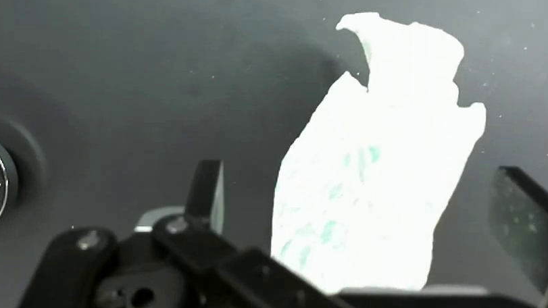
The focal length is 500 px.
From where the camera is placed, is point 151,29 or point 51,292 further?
point 151,29

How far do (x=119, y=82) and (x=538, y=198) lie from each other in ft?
1.159

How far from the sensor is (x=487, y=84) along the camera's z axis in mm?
401

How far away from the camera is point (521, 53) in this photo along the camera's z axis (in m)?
0.395

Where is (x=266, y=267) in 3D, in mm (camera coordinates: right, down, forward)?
(-1, 21, 94)

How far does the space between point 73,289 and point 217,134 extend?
0.329m

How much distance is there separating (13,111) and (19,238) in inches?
4.44

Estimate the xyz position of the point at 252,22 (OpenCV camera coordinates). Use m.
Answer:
(-0.018, -0.109, 0.403)

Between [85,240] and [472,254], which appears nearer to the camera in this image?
[85,240]

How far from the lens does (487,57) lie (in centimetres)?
39.7

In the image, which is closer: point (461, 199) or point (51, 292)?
point (51, 292)

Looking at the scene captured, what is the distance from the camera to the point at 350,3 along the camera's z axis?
396 millimetres

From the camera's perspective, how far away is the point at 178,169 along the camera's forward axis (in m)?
0.425

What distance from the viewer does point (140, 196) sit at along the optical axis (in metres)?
0.431

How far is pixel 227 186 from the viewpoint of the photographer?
425mm

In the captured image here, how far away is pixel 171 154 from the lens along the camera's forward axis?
424 mm

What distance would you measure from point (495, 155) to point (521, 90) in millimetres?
56
